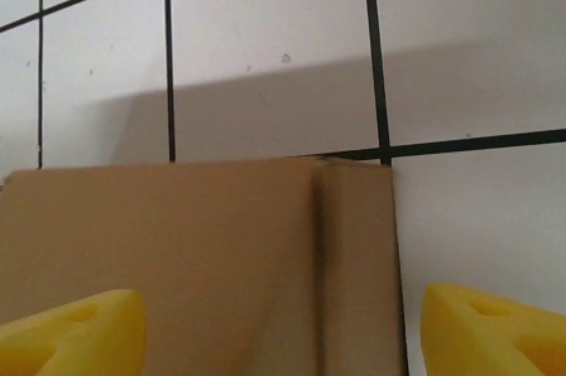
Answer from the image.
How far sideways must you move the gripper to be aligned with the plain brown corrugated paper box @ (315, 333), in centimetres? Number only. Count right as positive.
+0.9
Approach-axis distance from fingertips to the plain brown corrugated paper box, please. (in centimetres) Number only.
2.0
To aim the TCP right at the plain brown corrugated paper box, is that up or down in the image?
down
